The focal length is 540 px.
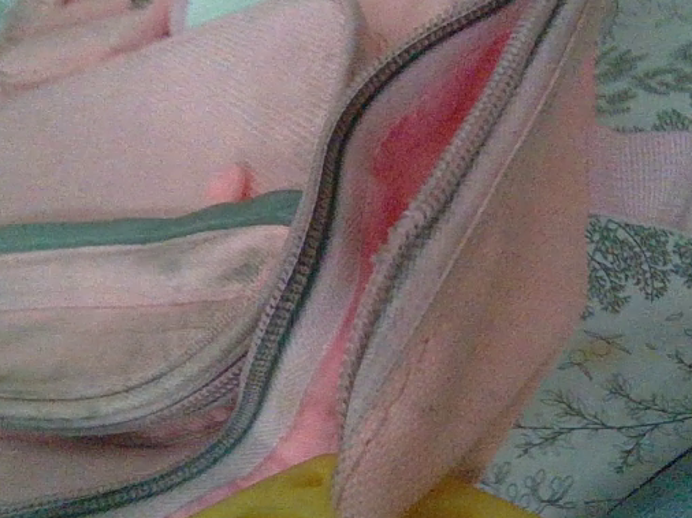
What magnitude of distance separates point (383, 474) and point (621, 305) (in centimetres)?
17.0

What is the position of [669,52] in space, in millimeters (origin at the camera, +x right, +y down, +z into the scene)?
(145, -93, 240)

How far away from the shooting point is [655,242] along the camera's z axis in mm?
208

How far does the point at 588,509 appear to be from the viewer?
179 mm

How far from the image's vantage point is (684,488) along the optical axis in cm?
14.9

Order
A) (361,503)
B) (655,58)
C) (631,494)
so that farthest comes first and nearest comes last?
(655,58)
(631,494)
(361,503)

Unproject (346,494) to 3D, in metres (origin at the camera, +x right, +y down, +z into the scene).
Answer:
(0.000, 0.030, 0.066)

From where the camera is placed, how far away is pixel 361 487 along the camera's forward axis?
66 millimetres

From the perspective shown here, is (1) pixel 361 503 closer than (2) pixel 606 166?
Yes

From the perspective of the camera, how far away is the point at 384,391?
0.07 metres

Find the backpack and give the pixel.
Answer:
(111, 156)

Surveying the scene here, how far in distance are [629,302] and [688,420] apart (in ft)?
0.15

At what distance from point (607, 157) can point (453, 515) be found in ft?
0.66

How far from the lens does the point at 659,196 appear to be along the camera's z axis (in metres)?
0.21

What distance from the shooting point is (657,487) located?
15.5cm

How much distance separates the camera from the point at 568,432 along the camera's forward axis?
19.1 cm

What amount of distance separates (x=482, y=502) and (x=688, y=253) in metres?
0.18

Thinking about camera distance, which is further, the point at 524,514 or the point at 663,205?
the point at 663,205
